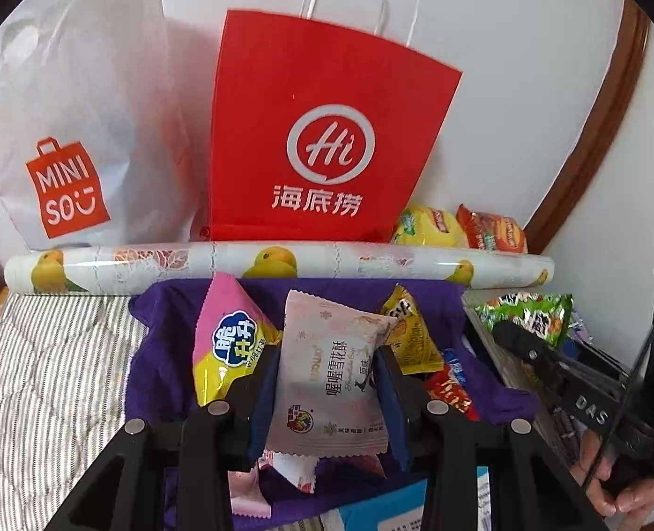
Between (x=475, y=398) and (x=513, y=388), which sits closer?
(x=513, y=388)

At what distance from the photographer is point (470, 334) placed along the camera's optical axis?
0.303m

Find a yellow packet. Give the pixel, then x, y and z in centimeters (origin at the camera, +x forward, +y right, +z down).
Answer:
(413, 336), at (24.3, 7.8, 6.3)

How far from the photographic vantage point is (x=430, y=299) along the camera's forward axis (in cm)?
32.5

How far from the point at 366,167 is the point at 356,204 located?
0.151ft

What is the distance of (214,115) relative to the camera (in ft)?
0.691

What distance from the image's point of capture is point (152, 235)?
25.4 cm

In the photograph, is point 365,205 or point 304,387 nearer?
point 304,387

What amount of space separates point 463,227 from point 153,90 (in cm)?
50.6

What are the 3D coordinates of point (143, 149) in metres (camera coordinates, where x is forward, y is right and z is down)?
(0.196, -0.157, -0.102)

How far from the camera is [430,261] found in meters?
0.333

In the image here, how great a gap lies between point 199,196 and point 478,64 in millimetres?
425

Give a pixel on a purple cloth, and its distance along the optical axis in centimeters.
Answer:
(163, 329), 20.1 centimeters

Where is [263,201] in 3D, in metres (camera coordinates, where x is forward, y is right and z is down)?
(0.287, -0.066, -0.067)

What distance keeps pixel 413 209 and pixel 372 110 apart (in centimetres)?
20.9

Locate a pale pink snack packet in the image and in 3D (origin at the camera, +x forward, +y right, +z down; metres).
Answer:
(332, 376), at (0.104, 0.002, 0.042)

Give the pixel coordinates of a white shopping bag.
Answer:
(73, 119)

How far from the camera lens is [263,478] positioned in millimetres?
160

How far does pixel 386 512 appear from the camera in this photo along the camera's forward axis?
4.81 inches

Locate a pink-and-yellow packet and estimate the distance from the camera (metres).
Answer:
[228,343], 0.180 metres

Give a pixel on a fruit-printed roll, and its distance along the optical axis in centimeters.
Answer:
(284,263), 27.1 centimeters

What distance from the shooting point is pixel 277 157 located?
25.5 centimetres

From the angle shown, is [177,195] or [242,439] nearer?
[242,439]
